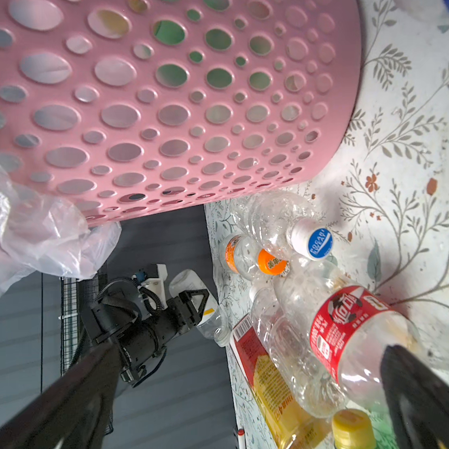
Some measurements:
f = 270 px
The yellow cap seen at [352, 426], relative to the gripper: left side or right side?
right

In the wrist camera, up or down from the end effector centerline, how far is the yellow cap seen at [352, 426]?
14.7 cm down

find the forward offset of the yellow cap seen at [352, 426] from the fingertips along the tool axis
5.1 cm

What's the approach distance from the fingertips to the white-labelled bottle seen at [319, 396]?
7.3 cm

camera image wise should i go up or down to be aiming at the white-labelled bottle seen at [319, 396]
down

In which lateral direction, left or right, does the white-labelled bottle seen at [319, 396] sit relative to the gripper?
right

